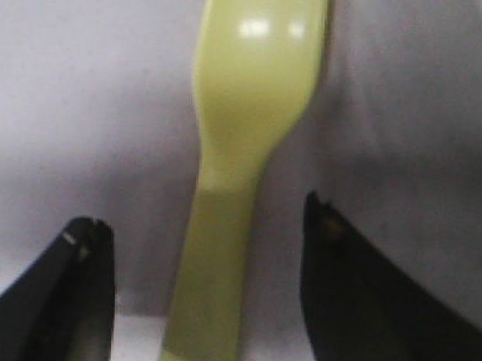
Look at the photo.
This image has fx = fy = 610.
The vertical direction in the image that takes the gripper toward the fork at (266, 11) is up.
Direction to move the gripper sideways, toward the fork at (266, 11): right.
